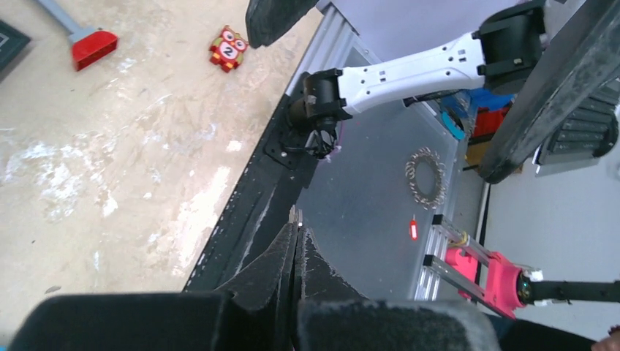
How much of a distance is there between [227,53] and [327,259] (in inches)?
16.30

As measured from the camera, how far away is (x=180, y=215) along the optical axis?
0.468 meters

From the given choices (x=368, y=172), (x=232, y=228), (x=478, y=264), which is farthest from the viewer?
(x=478, y=264)

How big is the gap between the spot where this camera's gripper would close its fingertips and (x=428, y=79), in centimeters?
36.0

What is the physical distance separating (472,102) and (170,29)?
94.6 centimetres

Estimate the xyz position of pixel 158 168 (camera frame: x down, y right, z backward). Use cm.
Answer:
(-1.4, -23.0, -45.8)

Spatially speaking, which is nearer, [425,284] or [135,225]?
[135,225]

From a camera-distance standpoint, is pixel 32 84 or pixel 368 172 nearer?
pixel 32 84

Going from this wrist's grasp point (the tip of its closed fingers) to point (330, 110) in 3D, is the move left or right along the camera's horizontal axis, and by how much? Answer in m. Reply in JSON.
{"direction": "right", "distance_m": 0.031}

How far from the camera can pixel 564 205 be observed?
2.189 meters

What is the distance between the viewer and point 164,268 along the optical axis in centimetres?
44.6

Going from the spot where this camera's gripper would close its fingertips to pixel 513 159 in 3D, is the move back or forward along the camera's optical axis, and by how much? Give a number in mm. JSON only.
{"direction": "back", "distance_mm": 71}

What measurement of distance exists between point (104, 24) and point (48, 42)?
0.074 m

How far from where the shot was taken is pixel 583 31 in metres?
0.072

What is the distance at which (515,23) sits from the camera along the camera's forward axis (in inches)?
14.60

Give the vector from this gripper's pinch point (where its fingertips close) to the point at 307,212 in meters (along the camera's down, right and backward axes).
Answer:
(0.040, -0.006, -0.447)

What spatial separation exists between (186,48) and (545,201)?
2643 mm

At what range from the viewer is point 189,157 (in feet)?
1.599

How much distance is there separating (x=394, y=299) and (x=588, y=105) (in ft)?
1.701

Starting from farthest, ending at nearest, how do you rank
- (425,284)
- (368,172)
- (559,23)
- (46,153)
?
(425,284), (368,172), (46,153), (559,23)

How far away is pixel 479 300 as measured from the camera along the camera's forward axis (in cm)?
88.6

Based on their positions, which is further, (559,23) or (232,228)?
(232,228)

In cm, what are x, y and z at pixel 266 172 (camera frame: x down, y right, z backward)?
(-1.1, -8.6, -55.8)

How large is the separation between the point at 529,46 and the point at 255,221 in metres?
0.452

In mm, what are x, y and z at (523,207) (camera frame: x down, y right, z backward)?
(224, 1607, -2403)

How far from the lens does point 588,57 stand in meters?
0.068

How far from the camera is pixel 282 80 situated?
612mm
